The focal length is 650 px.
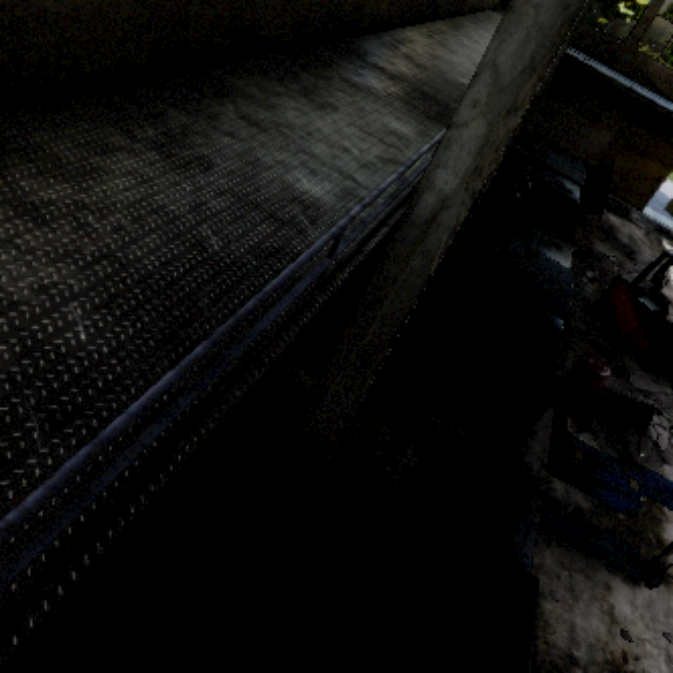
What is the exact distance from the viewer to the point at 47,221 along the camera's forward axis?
147 inches

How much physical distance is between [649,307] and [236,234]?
1318cm

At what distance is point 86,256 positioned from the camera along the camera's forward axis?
3.64m

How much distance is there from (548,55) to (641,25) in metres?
22.5

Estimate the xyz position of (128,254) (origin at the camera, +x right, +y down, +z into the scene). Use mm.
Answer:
(-1166, -468, 3794)

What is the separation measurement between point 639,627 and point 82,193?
28.6 feet

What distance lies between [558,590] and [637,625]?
48.4 inches

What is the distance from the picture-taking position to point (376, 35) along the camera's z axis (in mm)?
11125

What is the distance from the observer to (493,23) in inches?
767

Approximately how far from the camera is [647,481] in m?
8.40

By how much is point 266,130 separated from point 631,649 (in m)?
7.81

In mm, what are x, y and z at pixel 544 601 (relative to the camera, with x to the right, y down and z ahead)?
(2747, 3465, 8330)

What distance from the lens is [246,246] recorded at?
14.2 ft

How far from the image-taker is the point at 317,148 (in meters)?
6.12

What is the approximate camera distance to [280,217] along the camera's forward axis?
4811 millimetres

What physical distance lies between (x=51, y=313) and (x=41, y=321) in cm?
8

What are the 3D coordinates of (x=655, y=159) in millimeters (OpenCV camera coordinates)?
(12699, -7014, 24740)

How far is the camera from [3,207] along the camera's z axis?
3.69 metres
